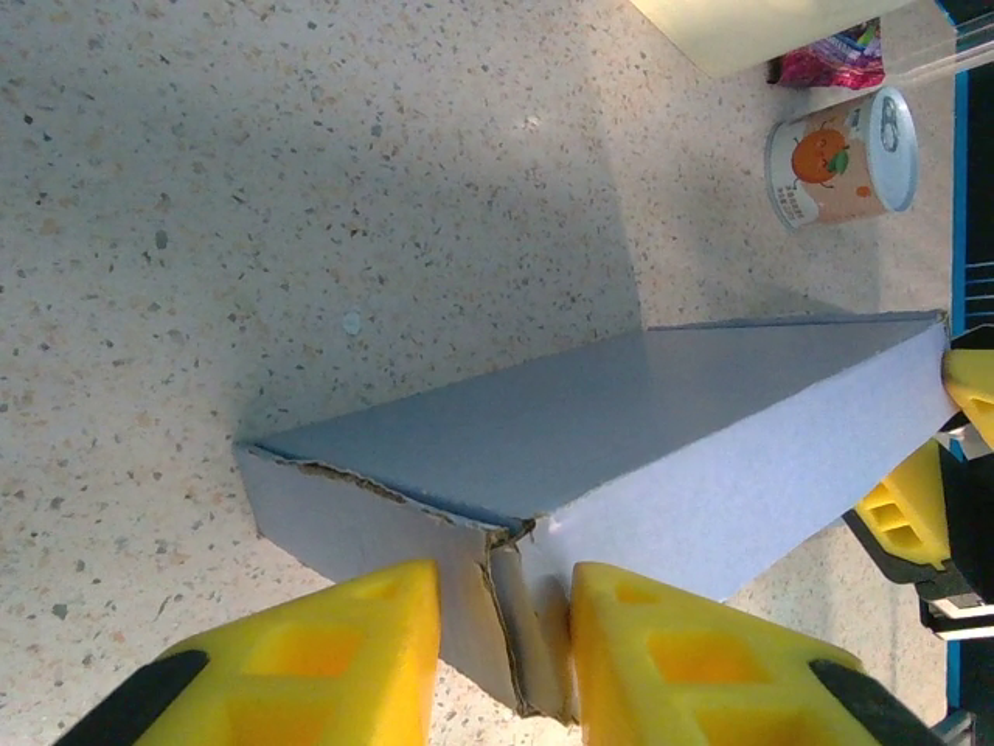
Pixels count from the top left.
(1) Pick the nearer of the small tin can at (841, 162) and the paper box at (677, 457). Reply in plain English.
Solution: Looking at the small tin can at (841, 162) and the paper box at (677, 457), what sits nearer the lens is the paper box.
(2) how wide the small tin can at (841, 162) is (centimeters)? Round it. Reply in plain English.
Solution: To grasp the small tin can at (841, 162), the gripper must open about 7 cm.
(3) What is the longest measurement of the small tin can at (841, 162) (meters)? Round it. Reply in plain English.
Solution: A ruler laid along the small tin can at (841, 162) would read about 0.10 m.
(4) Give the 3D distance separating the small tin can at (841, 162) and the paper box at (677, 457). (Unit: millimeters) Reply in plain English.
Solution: The distance of the small tin can at (841, 162) from the paper box at (677, 457) is about 327 mm.
